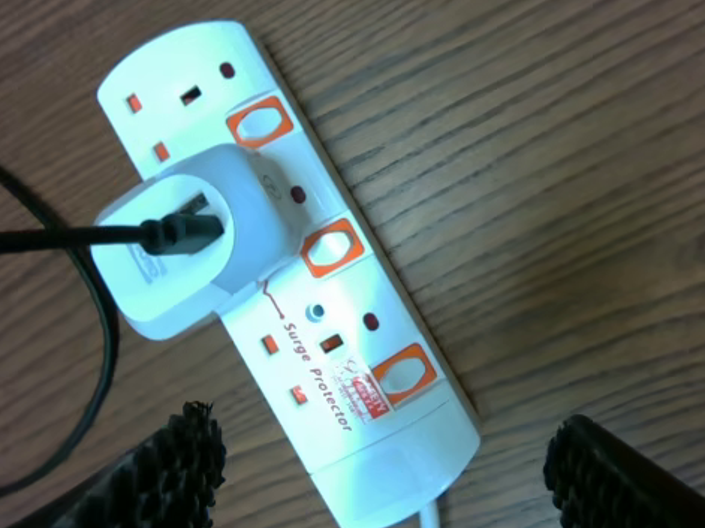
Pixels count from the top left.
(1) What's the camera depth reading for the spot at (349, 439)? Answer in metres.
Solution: 0.184
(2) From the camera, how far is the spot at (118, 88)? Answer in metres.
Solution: 0.198
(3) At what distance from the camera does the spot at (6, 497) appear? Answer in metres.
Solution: 0.257
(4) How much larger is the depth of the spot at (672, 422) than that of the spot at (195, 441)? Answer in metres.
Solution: 0.096
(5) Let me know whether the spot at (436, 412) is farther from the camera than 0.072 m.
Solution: Yep
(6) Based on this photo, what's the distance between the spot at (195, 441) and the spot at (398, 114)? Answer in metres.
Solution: 0.152
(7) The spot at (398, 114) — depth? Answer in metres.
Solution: 0.197
